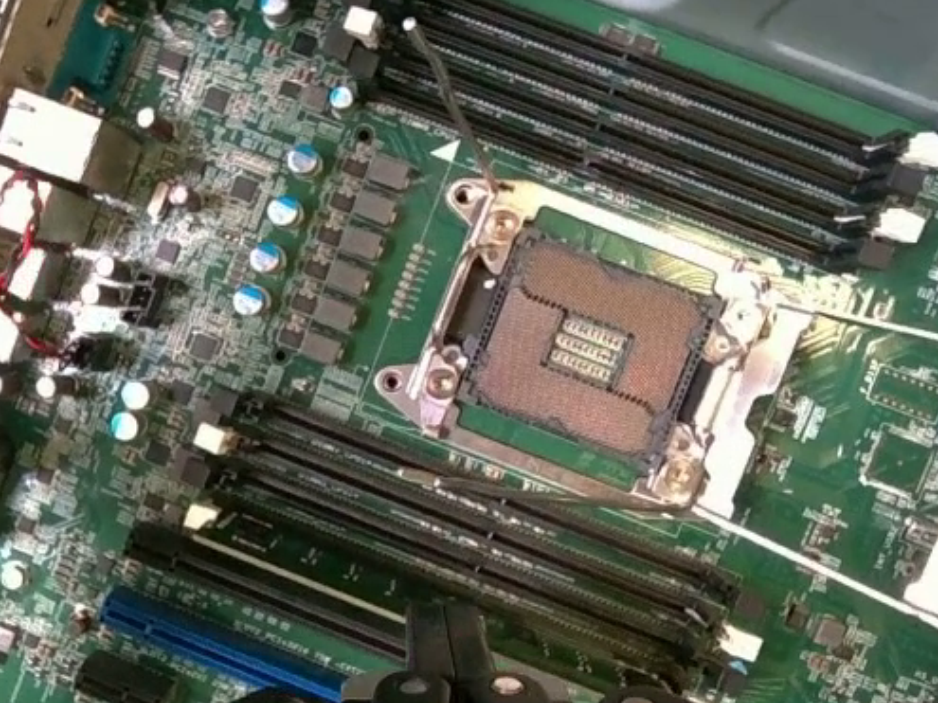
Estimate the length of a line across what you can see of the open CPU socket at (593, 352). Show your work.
Real size ≈ 8.6 cm
Edge pixels: (444, 295), (749, 412)
Size in pixels = √((749 - 444)² + (412 - 295)²) = 327 px
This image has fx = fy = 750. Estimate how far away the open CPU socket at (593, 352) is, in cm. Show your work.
Depth = focal length × real size / size in pixels = 750 × 8.6 / 327 = 19.7 cm
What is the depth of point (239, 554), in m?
0.181
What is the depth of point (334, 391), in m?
0.212
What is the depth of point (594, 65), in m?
0.206
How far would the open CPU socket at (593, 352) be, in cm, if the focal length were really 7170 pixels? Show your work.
Depth = focal length × real size / size in pixels = 7170 × 8.6 / 327 = 188.6 cm
